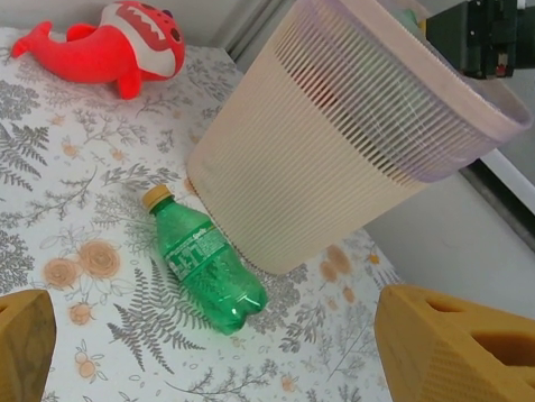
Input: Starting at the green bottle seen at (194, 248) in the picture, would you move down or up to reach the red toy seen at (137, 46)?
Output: up
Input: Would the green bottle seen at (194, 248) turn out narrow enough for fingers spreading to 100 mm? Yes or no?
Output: yes
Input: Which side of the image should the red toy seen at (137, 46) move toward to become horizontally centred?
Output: right
